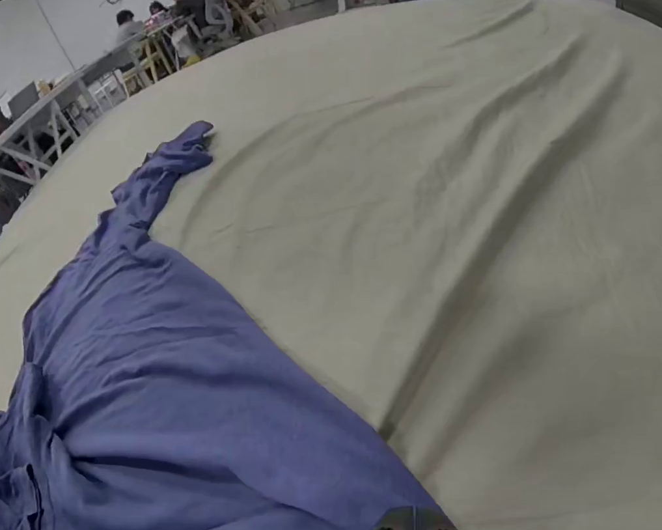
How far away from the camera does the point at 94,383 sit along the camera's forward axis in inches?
10.68

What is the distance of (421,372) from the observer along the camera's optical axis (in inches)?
7.43

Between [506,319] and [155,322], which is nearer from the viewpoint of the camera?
[506,319]

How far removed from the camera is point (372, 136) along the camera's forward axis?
37.3 centimetres

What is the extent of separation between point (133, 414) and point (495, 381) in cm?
24.5

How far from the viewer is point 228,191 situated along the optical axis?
39.0 centimetres

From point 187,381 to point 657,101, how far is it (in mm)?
573

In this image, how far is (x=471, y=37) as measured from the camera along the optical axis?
561 millimetres

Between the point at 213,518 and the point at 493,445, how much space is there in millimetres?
160

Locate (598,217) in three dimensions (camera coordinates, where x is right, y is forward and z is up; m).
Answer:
(0.188, 0.221, 0.045)

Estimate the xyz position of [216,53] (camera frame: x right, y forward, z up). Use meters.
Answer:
(-1.561, 4.278, 2.750)

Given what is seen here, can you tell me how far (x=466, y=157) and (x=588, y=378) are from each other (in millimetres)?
215

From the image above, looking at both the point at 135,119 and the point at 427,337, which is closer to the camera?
the point at 427,337

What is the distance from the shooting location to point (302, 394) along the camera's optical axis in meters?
0.200

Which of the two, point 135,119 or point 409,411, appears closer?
point 409,411

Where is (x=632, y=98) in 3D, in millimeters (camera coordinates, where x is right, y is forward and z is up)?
(341, 325, 231)

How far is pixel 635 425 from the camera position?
128 millimetres

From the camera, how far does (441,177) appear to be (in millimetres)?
294

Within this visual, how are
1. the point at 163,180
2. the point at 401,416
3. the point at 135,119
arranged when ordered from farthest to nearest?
the point at 135,119 → the point at 163,180 → the point at 401,416

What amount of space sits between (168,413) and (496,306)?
0.729ft

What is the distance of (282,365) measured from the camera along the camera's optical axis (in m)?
0.218

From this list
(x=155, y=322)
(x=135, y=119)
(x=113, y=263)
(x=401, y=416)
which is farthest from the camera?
(x=135, y=119)

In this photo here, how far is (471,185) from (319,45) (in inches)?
25.81
